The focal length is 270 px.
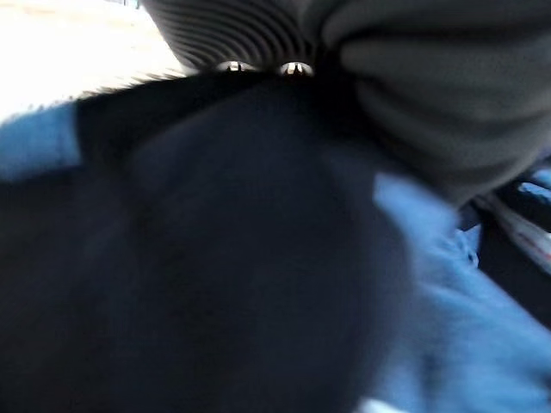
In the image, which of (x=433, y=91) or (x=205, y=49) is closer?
(x=433, y=91)

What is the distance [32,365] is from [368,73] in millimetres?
106

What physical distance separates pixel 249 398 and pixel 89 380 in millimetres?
45

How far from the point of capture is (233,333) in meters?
0.083

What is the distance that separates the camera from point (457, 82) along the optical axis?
5.6cm

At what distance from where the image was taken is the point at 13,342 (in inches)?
3.24

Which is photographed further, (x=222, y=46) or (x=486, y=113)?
(x=222, y=46)

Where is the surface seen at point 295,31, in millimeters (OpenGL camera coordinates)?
(5, 63, -89)

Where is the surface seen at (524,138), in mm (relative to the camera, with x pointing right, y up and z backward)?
(58, 20, -65)

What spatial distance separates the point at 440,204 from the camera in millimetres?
77

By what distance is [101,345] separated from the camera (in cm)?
8.0

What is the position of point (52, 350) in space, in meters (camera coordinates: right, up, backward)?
(-0.055, -0.031, -0.065)

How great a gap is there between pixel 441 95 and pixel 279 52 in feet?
0.211

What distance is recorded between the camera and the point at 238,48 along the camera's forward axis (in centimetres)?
10.7

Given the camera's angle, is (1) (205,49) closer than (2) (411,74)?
No

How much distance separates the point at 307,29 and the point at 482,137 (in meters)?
0.051

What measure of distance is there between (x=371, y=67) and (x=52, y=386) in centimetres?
11.2

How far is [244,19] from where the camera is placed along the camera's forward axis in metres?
0.101

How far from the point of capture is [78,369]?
6.7 centimetres

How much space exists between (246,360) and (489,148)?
0.282 ft

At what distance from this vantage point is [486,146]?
6.6cm
